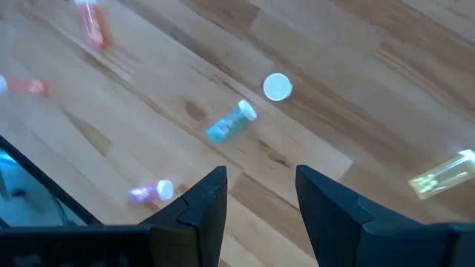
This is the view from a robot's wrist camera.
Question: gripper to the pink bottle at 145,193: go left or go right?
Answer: left

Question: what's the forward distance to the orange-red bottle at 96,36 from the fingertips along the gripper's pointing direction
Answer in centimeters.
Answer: 27.9 cm

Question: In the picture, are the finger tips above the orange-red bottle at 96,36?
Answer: no

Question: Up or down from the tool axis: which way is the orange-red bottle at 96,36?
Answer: up

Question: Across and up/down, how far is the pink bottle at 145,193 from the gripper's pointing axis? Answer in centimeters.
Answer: 15.5 cm to the left, 15.3 cm down

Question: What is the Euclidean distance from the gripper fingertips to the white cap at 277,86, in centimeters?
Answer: 14.4 cm

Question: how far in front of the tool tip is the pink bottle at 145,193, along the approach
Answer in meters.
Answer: 0.206 m

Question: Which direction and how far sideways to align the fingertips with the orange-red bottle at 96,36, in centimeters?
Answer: 22.4 cm to the left

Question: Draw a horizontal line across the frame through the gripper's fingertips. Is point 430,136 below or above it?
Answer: above

